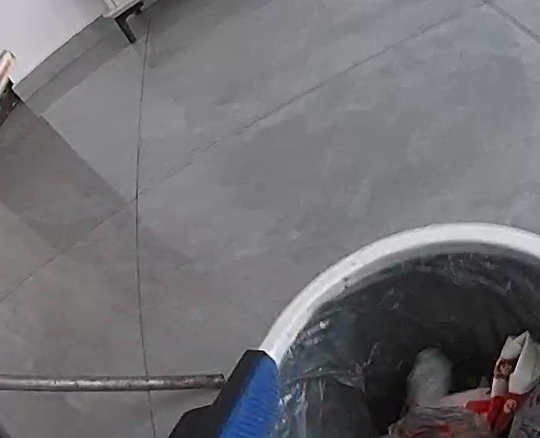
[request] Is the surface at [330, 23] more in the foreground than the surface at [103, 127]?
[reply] yes
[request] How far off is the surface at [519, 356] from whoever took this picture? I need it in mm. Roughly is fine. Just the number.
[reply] 326
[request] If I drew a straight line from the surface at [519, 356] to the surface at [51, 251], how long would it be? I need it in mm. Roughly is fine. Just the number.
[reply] 1048
